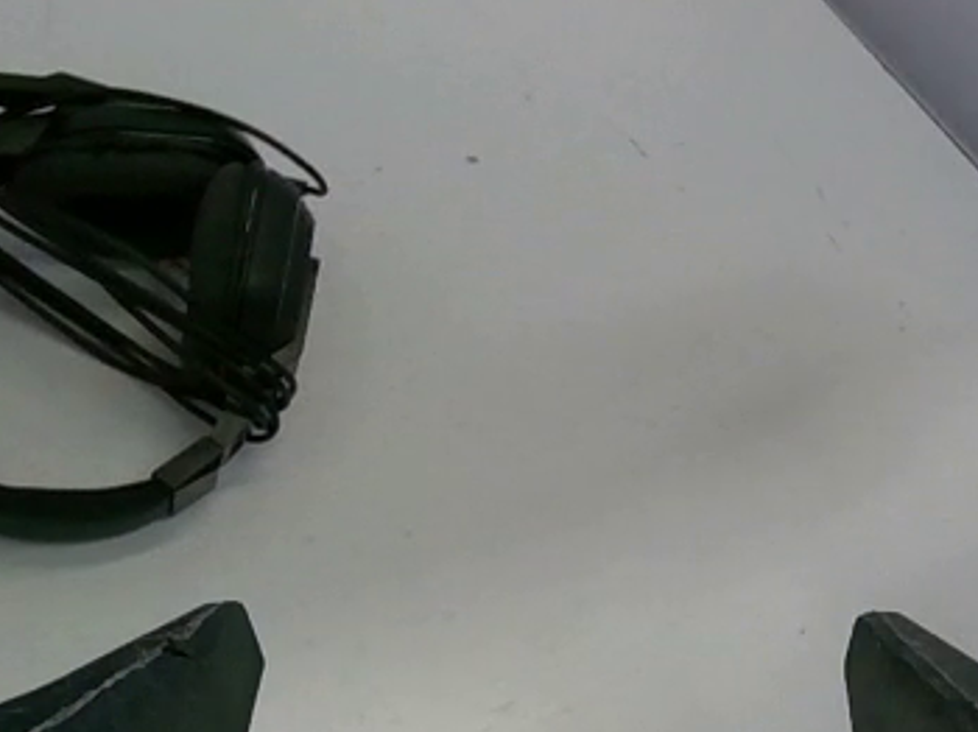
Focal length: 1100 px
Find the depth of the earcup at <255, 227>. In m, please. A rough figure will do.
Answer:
0.41 m
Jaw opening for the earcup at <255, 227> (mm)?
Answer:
50 mm
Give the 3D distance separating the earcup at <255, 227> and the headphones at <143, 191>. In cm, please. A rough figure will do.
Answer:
5 cm
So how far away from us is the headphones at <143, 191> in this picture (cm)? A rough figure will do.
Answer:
42 cm
